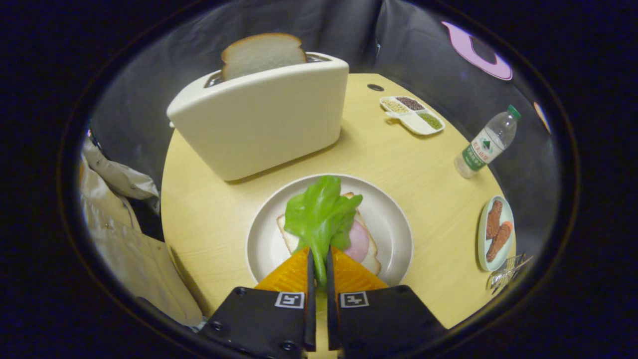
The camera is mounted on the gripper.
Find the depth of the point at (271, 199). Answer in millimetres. Roughly 178 millimetres
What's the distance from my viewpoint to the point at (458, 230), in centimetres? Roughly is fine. Roughly 20 centimetres
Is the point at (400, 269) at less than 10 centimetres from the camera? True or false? False
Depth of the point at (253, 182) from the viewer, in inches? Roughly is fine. Roughly 9 inches
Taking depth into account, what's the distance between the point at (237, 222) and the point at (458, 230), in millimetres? Roughly 356 millimetres
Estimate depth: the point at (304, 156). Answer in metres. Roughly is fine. Roughly 0.25 metres
